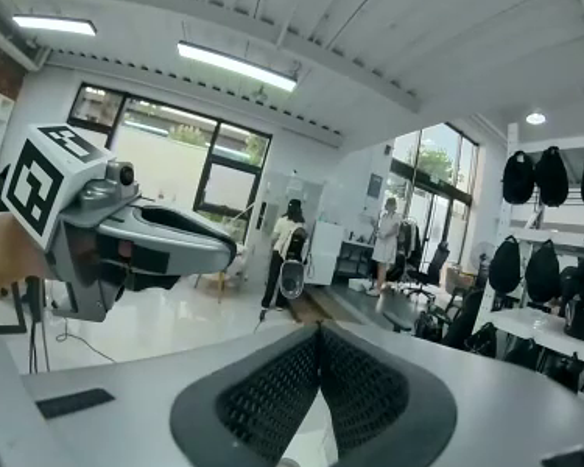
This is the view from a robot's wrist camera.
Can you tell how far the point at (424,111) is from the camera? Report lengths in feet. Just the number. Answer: 6.8
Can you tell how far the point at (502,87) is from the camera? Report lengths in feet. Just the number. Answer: 4.2
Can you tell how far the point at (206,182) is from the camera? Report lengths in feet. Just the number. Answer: 12.4
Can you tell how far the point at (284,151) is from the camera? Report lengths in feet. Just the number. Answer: 12.2
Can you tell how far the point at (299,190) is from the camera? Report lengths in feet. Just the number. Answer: 11.6
